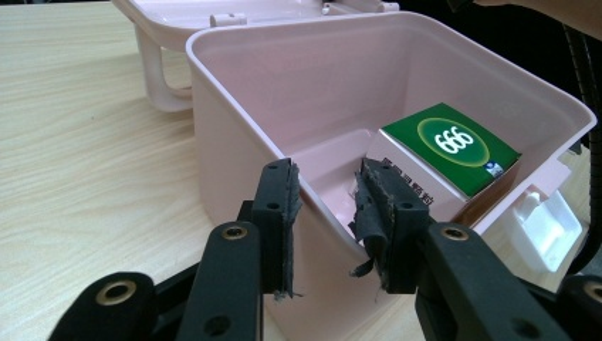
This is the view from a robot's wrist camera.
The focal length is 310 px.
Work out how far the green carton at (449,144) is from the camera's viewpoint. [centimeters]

21.9 centimeters

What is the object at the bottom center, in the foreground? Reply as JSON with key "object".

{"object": "black robotic gripper"}

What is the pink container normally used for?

Storing things

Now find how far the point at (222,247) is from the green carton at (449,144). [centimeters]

20.1 centimeters

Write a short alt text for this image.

A black gripper reaches over the edge of an open pink plastic bin holding a green and white box marked 999.

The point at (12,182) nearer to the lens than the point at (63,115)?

Yes

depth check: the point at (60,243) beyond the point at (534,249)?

Yes

